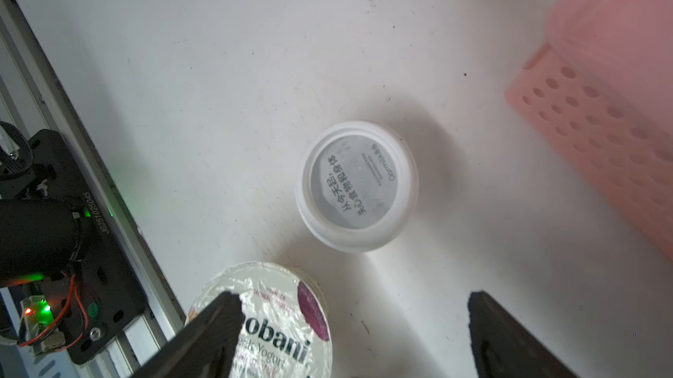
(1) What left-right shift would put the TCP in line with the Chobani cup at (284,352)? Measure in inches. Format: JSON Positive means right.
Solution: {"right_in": -1.5}
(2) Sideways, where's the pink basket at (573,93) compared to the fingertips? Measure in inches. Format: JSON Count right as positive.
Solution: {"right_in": 5.4}
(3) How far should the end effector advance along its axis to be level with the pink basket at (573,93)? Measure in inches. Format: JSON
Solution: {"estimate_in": 3.9}
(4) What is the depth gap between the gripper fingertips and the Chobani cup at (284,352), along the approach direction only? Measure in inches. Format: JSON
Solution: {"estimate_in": 1.1}
